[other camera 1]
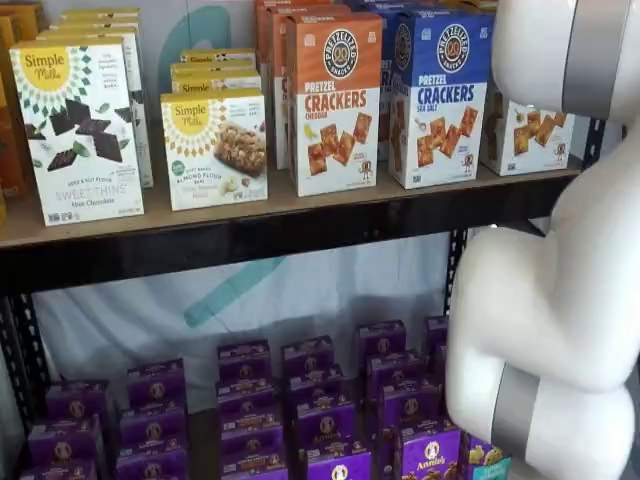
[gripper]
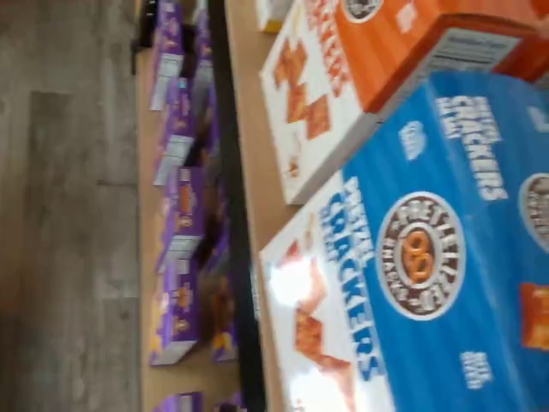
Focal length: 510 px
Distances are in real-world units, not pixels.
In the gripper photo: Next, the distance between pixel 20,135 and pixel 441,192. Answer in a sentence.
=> The segment joining pixel 20,135 and pixel 441,192 has a length of 115.5 centimetres.
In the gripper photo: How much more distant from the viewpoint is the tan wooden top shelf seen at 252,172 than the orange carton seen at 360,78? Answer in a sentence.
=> Subtracting the depth of the orange carton seen at 360,78 from that of the tan wooden top shelf seen at 252,172 gives 11.2 centimetres.
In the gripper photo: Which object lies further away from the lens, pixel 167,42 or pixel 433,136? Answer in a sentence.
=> Between pixel 167,42 and pixel 433,136, the one lying at greater depth is pixel 167,42.
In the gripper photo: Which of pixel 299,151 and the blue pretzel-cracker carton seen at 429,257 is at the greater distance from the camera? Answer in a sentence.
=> In terms of distance to the camera, between pixel 299,151 and the blue pretzel-cracker carton seen at 429,257 the larger belongs to pixel 299,151.
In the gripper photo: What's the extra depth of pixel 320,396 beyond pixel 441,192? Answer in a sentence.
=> Subtracting the depth of pixel 441,192 from that of pixel 320,396 gives 9.1 centimetres.
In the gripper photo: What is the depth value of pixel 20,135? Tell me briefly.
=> The range from the camera to pixel 20,135 is 116.0 centimetres.
